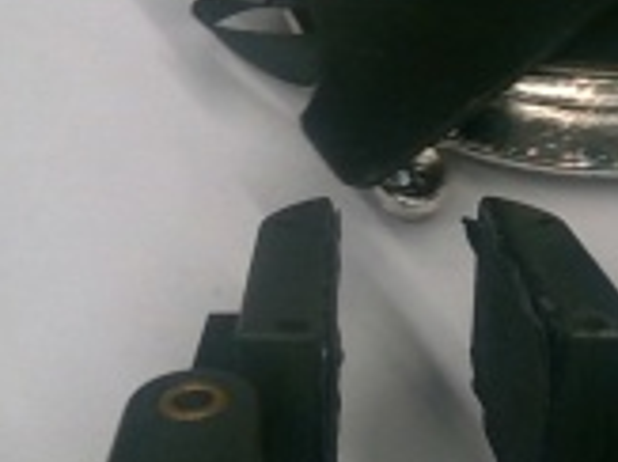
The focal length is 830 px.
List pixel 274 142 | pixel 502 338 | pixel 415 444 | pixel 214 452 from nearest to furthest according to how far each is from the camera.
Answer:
pixel 214 452, pixel 502 338, pixel 415 444, pixel 274 142

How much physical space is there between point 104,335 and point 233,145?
38mm

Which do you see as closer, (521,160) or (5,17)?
(521,160)

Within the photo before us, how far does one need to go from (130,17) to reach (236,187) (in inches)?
1.70

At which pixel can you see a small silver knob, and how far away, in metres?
[407,195], 0.129 metres

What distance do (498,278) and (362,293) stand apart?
0.043m

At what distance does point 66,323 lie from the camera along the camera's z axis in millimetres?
129

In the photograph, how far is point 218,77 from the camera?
0.147m

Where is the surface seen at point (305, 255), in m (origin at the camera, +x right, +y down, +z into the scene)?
(0.000, 0.003, 0.087)

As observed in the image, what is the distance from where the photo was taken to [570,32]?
0.408ft

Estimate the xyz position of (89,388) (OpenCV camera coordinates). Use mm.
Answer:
(-33, 23, 124)

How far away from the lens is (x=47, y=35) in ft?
0.507

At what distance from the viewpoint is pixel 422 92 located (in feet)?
0.390

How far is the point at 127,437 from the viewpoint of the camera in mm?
64

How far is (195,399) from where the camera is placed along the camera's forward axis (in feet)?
0.228

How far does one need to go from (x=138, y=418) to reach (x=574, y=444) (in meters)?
0.037

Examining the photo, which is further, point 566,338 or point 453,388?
point 453,388

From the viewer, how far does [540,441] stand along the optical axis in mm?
73
